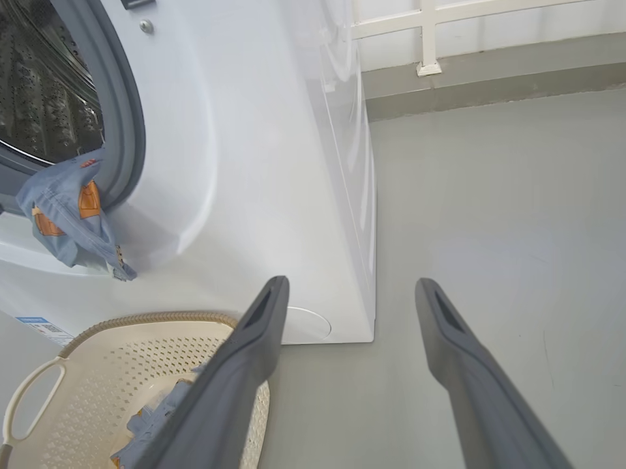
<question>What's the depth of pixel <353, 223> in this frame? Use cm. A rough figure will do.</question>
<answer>~33 centimetres</answer>
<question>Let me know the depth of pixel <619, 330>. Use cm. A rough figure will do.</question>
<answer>~37 centimetres</answer>
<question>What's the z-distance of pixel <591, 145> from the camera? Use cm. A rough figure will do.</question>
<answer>~63 centimetres</answer>
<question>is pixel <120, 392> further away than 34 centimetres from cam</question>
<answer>yes</answer>
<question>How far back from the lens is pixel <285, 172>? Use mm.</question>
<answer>~261 millimetres</answer>
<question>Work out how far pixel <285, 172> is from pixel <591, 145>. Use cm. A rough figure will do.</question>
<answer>~74 centimetres</answer>
